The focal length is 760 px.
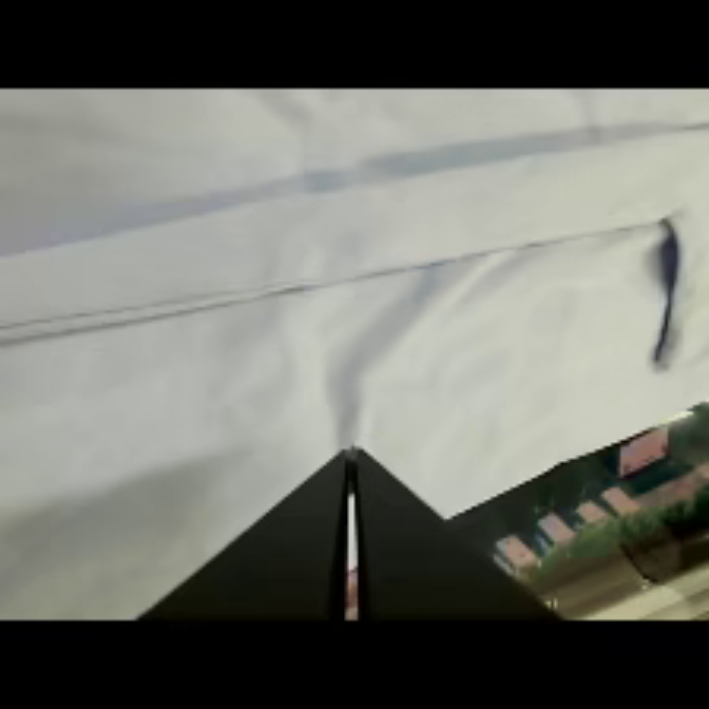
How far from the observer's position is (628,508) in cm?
34.0

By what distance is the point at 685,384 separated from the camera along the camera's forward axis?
0.327 meters

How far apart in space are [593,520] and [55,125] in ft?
0.869

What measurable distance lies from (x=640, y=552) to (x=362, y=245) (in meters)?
0.215

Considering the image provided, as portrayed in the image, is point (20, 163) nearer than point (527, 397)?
Yes

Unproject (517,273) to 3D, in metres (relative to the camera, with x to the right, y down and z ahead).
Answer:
(0.066, -0.033, 0.270)

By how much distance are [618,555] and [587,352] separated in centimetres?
10.9

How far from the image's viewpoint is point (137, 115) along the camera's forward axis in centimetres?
20.2

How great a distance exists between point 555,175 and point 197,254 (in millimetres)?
127

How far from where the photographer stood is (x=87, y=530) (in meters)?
0.240

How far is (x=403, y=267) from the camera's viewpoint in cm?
25.2

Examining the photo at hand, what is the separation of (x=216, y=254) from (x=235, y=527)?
0.315 feet

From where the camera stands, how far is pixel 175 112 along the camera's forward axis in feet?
0.673

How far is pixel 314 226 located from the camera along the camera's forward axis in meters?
0.233

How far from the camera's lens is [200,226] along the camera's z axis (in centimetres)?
21.8

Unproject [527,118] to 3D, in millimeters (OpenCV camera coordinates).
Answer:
(64, -82, 249)

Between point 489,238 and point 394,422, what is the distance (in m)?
0.072

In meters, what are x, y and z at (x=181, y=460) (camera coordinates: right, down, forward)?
(-0.048, 0.030, 0.244)

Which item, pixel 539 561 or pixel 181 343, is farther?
pixel 539 561

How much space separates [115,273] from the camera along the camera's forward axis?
213mm
